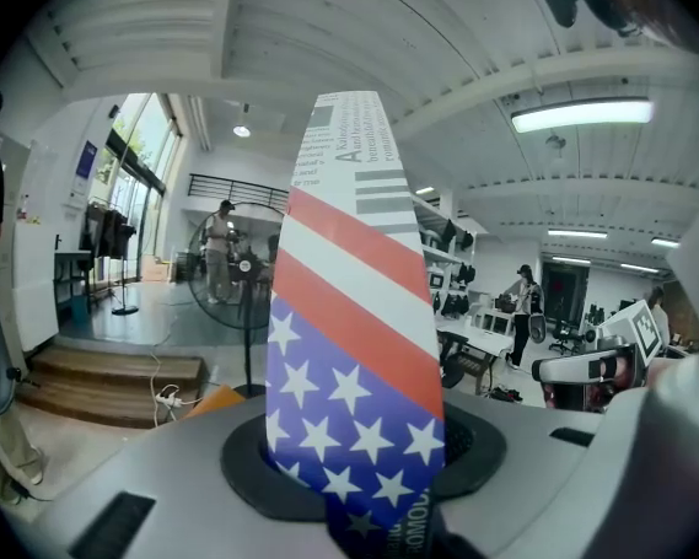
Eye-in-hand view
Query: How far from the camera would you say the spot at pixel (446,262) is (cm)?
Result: 226.8 centimetres
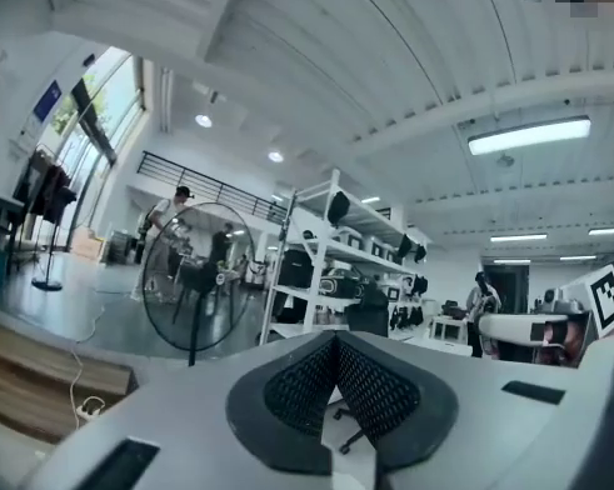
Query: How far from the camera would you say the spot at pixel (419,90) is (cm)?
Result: 121.1 centimetres
